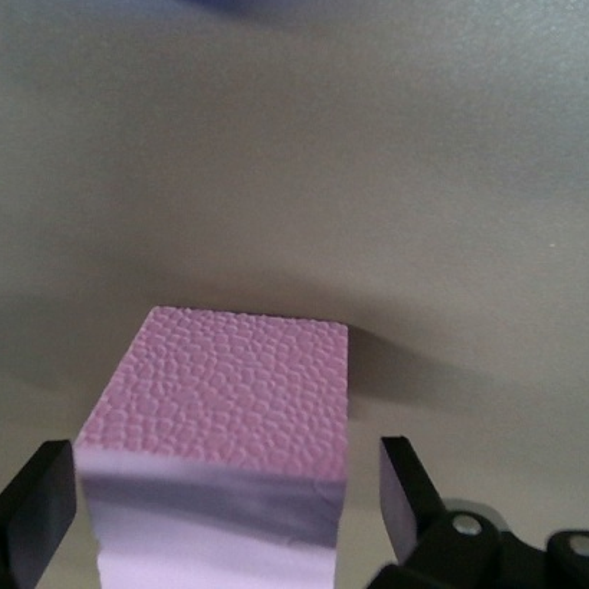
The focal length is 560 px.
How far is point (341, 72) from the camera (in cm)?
13.5
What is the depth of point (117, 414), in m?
0.131
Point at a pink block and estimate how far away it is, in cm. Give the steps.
Pixel: (211, 444)
Edges: (75, 448), (345, 448)
Apparent size = 345 - 75 = 270 px
Real size ≈ 6.0 cm
Depth = focal length × real size / apparent size = 560 × 6.0 / 270 = 12.4 cm
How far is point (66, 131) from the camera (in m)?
0.152
